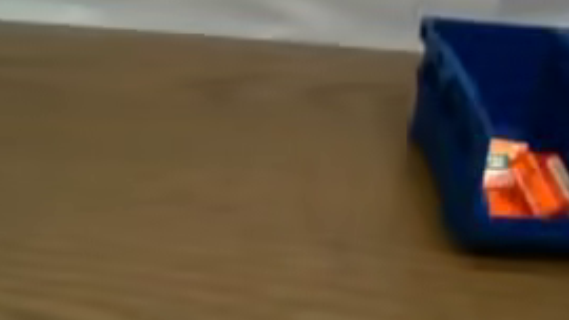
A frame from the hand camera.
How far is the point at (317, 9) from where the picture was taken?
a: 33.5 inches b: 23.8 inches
b

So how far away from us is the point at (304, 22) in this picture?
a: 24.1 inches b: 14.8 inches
a

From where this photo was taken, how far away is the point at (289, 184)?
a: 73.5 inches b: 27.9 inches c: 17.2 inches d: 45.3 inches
c

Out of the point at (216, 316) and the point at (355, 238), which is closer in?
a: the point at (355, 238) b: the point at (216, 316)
b

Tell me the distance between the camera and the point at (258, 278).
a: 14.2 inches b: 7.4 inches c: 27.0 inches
a

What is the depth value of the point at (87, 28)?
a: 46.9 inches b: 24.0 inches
b

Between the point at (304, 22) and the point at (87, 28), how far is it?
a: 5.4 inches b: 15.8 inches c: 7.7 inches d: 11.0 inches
c

